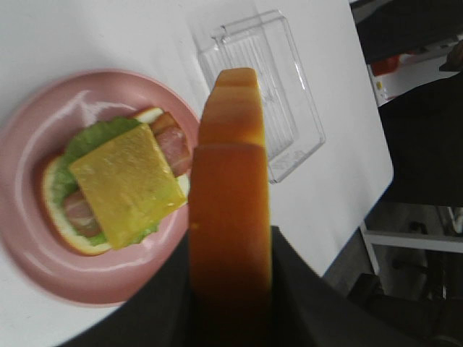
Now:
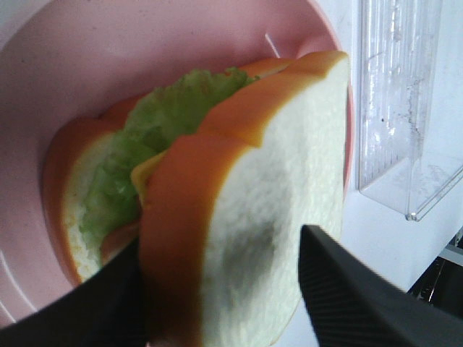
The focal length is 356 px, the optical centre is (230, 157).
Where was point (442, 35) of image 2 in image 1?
[278, 71]
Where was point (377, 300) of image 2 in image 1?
on the gripper
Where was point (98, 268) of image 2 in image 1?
[65, 219]
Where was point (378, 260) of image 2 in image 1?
[292, 229]
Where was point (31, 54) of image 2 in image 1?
[18, 131]
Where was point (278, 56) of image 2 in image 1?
[148, 108]
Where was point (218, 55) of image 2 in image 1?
[112, 115]
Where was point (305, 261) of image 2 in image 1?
on the gripper
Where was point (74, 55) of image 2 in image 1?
[36, 129]
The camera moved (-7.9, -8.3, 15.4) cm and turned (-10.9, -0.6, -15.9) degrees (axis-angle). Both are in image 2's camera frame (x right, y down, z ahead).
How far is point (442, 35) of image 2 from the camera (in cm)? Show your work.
Match in image 1: (278, 71)
Lens distortion: small
Without the rotation = (278, 71) rotated by (10.9, 0.6, 15.9) degrees = (318, 14)
Disparity in x = 318 - 442 = -124 px
Pixels from centre = 318 - 230 = 88 px
Depth = (focal length × move right - pixels from centre × move ahead) / disparity = (356 × (-7.9) - 88 × 15.4) / (-124) = (-2812.4 - 1355.2) / (-124) = -4167.6 / (-124) = 33.6 cm
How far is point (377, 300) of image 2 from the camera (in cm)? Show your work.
Match in image 1: it moves with the camera, so can't triangulate
Depth ≈ 7.5 cm
